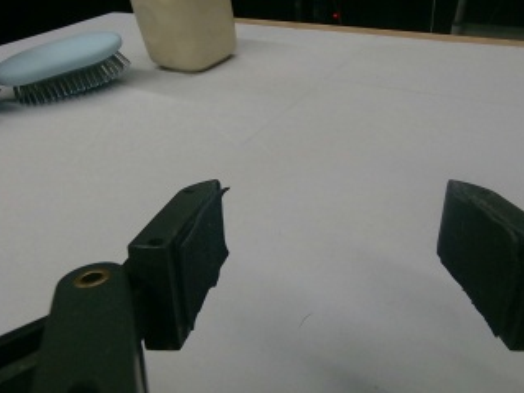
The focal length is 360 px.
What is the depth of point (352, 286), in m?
0.158
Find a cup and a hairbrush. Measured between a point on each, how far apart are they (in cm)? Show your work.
Cup: pixel (184, 27), depth ≈ 34.3 cm
Hairbrush: pixel (55, 61), depth ≈ 32.6 cm
Offset in the image plane ≈ 12.1 cm
Depth offset = 34.3 - 32.6 = 1.7 cm
Total distance = √(offset in the image plane² + depth offset²) = √(12.1² + 1.7²) = 12.2 cm
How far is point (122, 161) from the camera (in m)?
0.249
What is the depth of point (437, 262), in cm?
16.6
